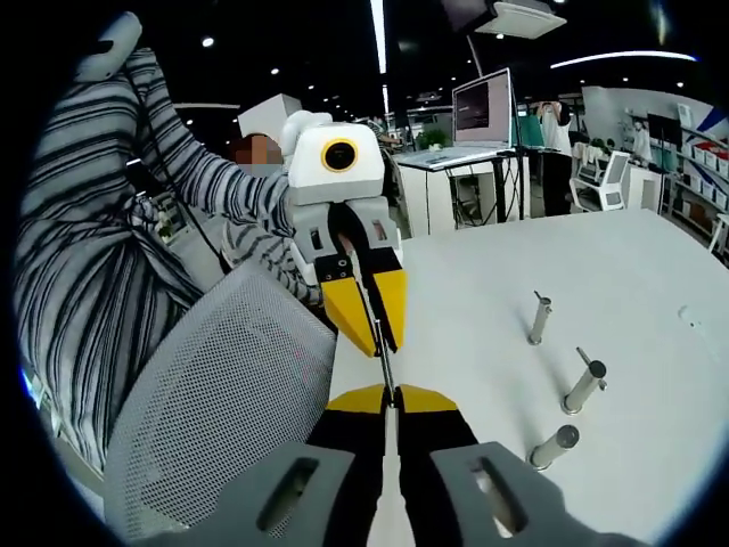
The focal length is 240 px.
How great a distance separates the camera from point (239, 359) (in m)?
0.208

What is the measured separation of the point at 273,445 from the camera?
7.17 inches

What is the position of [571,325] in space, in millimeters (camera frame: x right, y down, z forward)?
(255, 61, 242)

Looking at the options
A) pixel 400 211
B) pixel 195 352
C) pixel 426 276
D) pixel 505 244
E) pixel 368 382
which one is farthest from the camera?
pixel 400 211

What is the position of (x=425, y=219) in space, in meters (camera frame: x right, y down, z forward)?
(0.409, -0.530, 2.071)

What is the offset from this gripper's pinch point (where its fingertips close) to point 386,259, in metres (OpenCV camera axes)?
(0.001, -0.075, 0.032)

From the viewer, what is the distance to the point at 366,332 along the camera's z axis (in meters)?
0.129

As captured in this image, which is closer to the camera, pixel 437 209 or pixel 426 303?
pixel 426 303

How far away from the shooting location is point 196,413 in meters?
0.148

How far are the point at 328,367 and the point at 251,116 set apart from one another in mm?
4864

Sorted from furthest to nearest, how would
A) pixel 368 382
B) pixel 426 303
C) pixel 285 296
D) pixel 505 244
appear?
pixel 505 244
pixel 426 303
pixel 285 296
pixel 368 382

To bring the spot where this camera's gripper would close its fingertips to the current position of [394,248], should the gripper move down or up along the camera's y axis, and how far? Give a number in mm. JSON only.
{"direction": "up", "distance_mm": 84}

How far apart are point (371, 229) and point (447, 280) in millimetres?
251

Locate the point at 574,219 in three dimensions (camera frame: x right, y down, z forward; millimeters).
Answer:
(544, -167, 494)

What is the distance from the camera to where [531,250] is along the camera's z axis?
414mm

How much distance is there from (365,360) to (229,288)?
0.598 feet

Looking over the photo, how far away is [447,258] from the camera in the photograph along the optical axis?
1.492 feet

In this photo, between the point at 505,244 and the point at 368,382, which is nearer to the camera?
the point at 368,382

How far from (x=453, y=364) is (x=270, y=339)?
20.9 cm

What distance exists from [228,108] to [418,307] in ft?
16.810

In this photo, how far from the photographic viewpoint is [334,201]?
0.187 metres

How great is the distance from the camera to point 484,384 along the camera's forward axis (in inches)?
8.61

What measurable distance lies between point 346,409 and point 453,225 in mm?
2126

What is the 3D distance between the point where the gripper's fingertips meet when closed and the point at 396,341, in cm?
2.9

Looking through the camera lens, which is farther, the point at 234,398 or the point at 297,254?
the point at 234,398

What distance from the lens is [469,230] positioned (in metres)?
0.541

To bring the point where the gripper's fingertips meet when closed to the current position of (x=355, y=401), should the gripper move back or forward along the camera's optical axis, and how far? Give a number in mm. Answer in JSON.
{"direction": "back", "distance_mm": 32}
